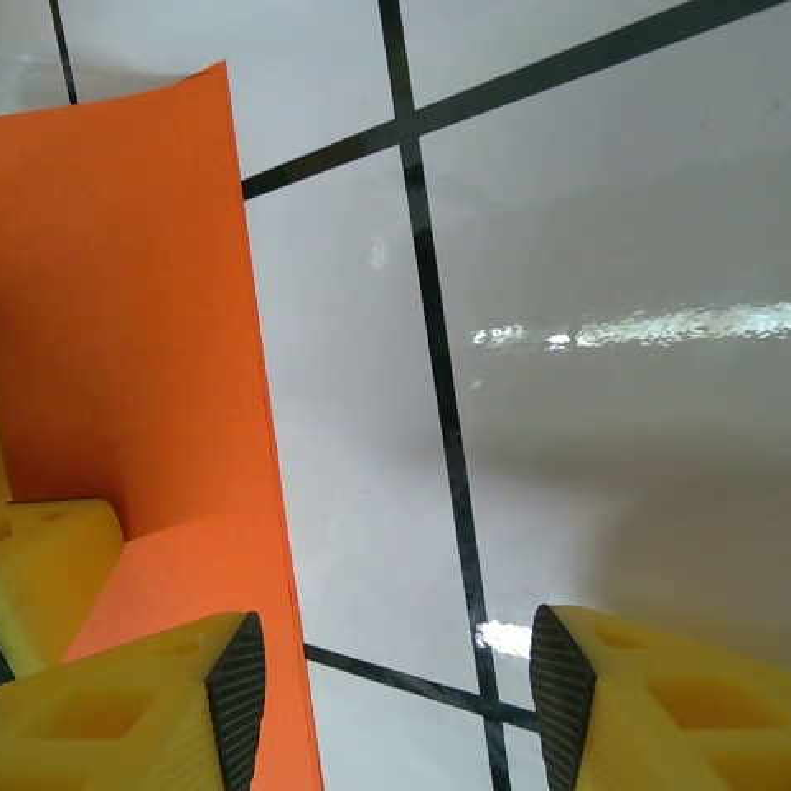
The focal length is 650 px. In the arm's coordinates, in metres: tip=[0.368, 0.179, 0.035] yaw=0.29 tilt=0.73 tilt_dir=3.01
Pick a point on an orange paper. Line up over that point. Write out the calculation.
Orange paper: at (96, 215)
Going straight down, the gripper lands at: (484, 583)
Error right in the picture ≈ -0.095 m
Error up in the picture ≈ 0.067 m
Picture right, in the arm's axes = (cos(yaw), sin(yaw)) = (cos(0.29), sin(0.29)) = (0.958, 0.286)
Picture up, in the arm's axes = (-sin(yaw), cos(yaw)) = (-0.286, 0.958)
Move = error right × picture right + error up × picture up = -0.095 × (0.958, 0.286) + 0.067 × (-0.286, 0.958) = (-0.110, 0.037) m
New position = tip + move = (0.368, 0.179) + (-0.110, 0.037) = (0.258, 0.216) m
Length of the move = √((-0.110)² + 0.037²) = 0.116 m
Lined up before moving (within 0.02 m)? 0.116 ≥ 0.02, so no
